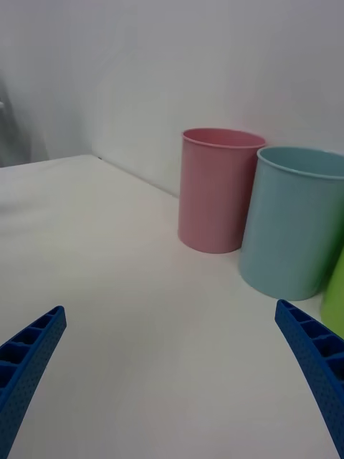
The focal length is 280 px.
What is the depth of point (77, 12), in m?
0.893
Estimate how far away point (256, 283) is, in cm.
49.2
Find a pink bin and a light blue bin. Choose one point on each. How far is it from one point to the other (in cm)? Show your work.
Pink bin: at (218, 177), depth ≈ 50.0 cm
Light blue bin: at (295, 224), depth ≈ 40.7 cm
Offset across the image ≈ 12.8 cm
Depth offset = 50.0 - 40.7 = 9.3 cm
Distance = sqrt(offset across the image^2 + depth offset^2) = sqrt(12.8^2 + 9.3^2) = 15.8 cm
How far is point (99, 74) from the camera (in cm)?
91.5
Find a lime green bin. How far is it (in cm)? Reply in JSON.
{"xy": [332, 310], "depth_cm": 41.5}
